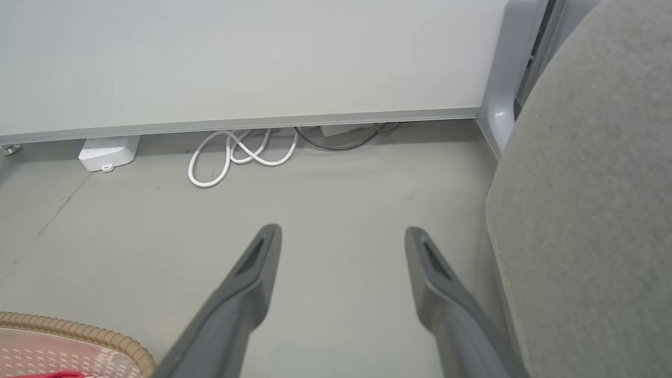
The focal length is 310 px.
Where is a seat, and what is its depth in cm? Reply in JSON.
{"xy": [643, 215], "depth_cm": 12.3}
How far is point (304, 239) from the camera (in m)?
0.456
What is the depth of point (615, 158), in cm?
14.1
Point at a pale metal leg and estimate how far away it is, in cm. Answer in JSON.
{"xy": [505, 54], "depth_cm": 43.6}
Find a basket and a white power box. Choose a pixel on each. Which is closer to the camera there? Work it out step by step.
Basket: at (67, 327), depth ≈ 22.4 cm
White power box: at (108, 153), depth ≈ 58.1 cm
Comparison: 22.4 < 58.1
Answer: basket
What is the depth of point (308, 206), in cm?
49.7
